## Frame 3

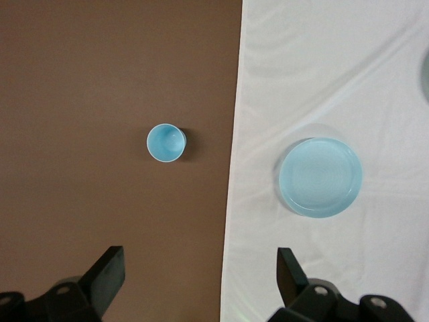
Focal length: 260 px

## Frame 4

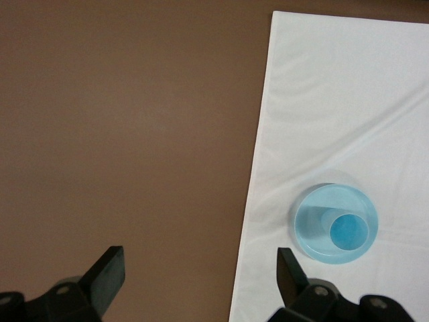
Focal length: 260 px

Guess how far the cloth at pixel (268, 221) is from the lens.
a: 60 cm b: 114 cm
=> a
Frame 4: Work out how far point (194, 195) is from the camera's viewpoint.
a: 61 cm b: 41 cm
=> a
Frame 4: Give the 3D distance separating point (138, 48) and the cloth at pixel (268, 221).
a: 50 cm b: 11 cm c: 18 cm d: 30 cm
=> a
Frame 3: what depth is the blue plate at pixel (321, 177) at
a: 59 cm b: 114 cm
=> a
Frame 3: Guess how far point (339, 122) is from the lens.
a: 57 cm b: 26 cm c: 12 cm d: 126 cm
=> a
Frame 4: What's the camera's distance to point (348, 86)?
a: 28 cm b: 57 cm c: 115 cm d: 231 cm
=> b
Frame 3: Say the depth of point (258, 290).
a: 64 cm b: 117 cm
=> a
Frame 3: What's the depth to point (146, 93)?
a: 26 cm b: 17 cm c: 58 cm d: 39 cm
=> c
